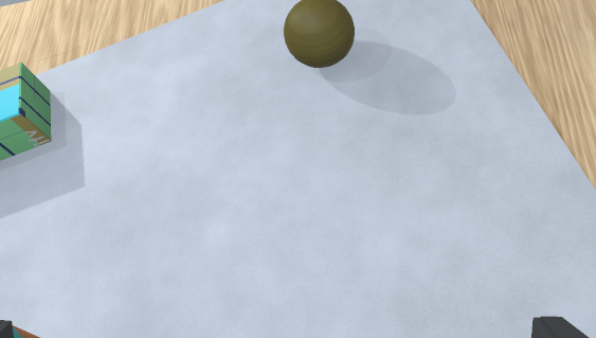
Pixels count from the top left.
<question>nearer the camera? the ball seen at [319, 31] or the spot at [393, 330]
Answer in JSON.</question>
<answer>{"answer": "spot at [393, 330]"}</answer>
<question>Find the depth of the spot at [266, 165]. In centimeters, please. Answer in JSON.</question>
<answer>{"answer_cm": 33.2}</answer>
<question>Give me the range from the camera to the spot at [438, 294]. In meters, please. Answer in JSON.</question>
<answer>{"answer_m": 0.272}</answer>
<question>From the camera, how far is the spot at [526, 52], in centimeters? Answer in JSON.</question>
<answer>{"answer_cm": 32.4}</answer>
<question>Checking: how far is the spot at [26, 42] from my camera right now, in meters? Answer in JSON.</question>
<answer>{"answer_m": 0.441}</answer>
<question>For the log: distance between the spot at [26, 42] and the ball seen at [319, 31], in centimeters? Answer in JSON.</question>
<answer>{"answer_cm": 23.3}</answer>
